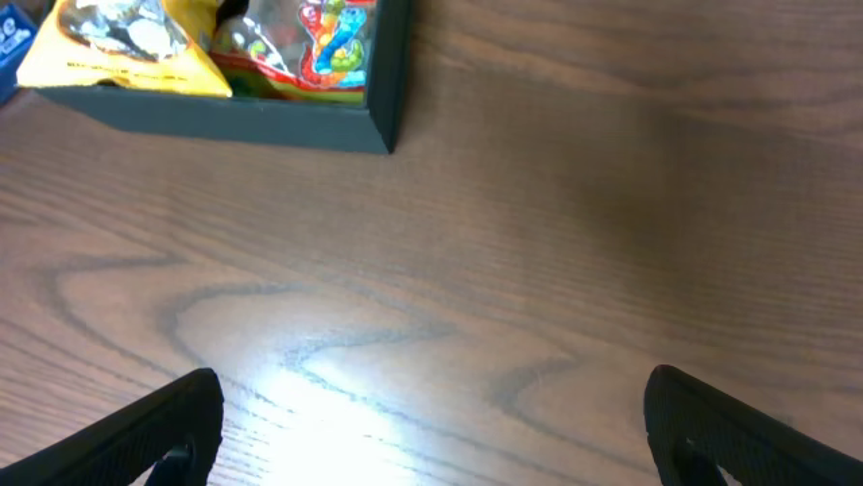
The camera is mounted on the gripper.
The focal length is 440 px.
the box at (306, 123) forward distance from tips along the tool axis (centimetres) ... 18.6
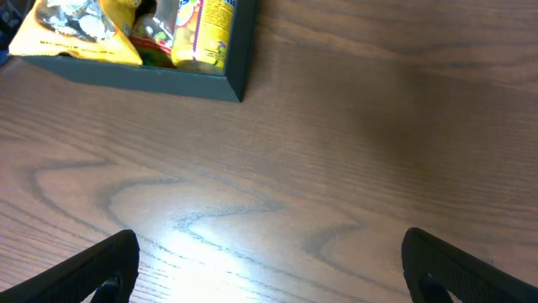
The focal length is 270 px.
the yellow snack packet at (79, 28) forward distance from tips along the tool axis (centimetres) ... 19.1
